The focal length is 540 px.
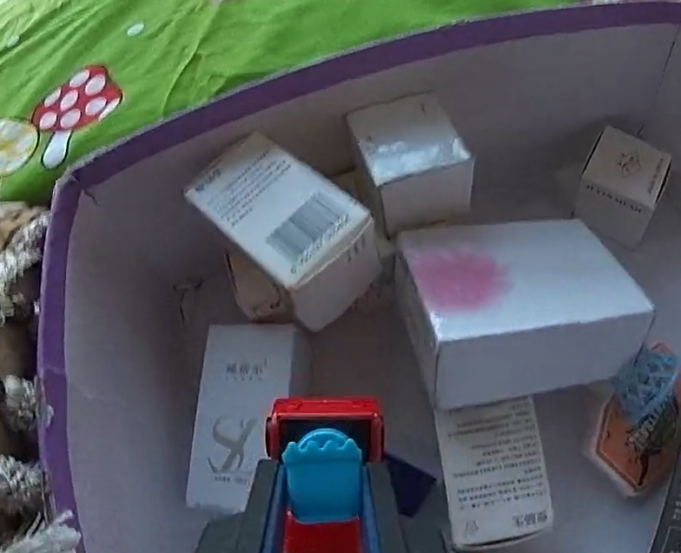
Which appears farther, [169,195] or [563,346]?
[169,195]

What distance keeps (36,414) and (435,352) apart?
0.13 meters

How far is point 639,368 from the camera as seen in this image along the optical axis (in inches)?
7.37

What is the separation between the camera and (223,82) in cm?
21.5

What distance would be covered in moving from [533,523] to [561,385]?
2.11 inches

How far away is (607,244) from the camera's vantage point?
0.26 m

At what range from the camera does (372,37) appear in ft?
0.70

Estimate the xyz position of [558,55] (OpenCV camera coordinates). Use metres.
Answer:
(0.096, -0.100, 0.210)

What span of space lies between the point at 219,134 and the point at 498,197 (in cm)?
15.2

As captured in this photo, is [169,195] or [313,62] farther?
[169,195]

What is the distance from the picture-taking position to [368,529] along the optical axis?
0.303 ft

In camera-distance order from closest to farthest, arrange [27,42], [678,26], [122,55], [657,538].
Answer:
1. [657,538]
2. [678,26]
3. [122,55]
4. [27,42]

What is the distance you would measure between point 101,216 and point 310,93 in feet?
0.33

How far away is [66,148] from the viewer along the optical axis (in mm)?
218

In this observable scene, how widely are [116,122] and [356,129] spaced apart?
0.11 meters

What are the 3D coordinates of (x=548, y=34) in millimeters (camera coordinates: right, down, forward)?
(88, -105, 199)

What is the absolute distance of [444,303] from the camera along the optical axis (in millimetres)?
183

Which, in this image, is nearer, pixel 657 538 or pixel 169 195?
pixel 657 538

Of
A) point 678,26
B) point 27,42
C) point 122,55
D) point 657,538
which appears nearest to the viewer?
point 657,538

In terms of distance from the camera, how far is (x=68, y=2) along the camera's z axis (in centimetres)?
30.6

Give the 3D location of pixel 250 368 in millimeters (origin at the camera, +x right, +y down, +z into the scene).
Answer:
(-38, 39, 224)

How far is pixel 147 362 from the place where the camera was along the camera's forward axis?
224 millimetres

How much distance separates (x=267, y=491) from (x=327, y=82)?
157mm
